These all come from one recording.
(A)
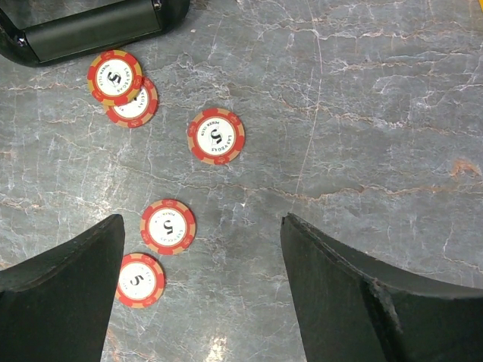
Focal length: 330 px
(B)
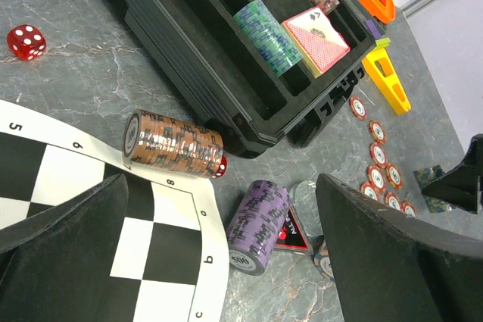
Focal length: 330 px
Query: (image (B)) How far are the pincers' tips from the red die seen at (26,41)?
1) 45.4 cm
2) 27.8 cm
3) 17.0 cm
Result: 3
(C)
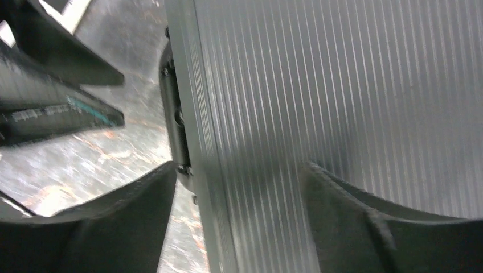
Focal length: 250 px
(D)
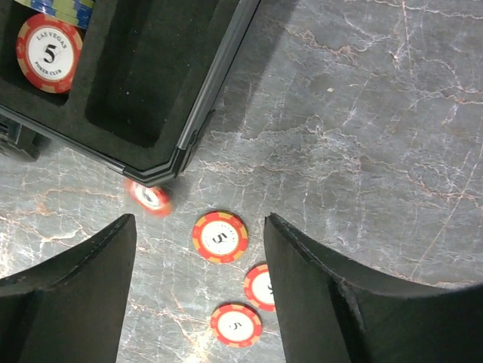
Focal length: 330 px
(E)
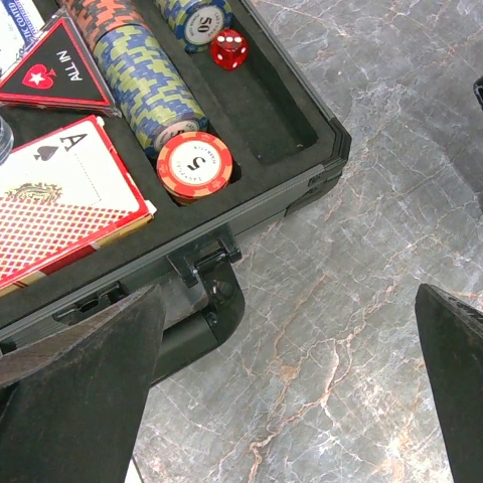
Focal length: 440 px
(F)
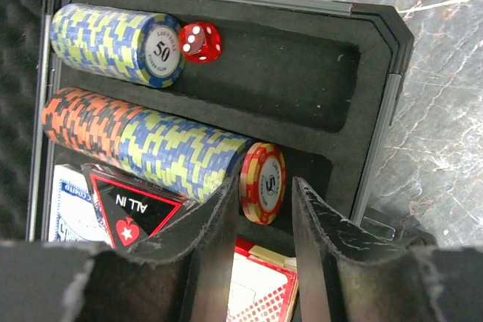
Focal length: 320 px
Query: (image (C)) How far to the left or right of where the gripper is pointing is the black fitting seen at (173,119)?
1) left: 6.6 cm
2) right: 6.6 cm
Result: 1
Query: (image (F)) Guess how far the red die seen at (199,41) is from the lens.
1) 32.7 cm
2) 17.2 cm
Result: 2
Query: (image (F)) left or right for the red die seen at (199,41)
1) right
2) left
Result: 2
